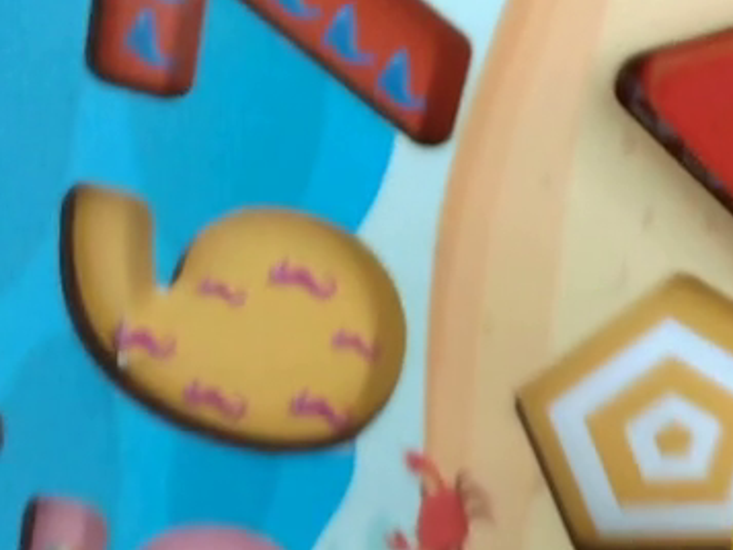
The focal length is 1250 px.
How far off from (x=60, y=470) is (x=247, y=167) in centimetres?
4.3

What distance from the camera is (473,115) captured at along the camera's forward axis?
0.127 metres

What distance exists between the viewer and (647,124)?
0.124 metres

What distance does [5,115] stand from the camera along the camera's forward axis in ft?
0.441

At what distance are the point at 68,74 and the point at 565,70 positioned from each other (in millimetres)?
51

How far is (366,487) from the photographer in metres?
0.142

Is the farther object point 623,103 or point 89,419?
point 89,419

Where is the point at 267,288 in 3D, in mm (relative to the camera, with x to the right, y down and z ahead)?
(-11, 2, 139)

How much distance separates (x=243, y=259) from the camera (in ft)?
0.451

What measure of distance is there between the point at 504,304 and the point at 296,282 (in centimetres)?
2.3

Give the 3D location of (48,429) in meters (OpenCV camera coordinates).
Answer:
(-0.036, 0.018, 0.145)

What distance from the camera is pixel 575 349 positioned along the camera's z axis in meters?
0.133

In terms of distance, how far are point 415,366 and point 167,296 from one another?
2.9 centimetres

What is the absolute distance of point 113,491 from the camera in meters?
0.147

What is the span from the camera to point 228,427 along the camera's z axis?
0.144 metres

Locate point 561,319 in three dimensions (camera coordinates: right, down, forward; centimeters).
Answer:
(2.1, 0.5, 13.2)

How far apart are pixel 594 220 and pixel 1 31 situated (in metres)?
0.063

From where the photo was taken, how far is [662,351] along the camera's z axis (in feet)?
0.433
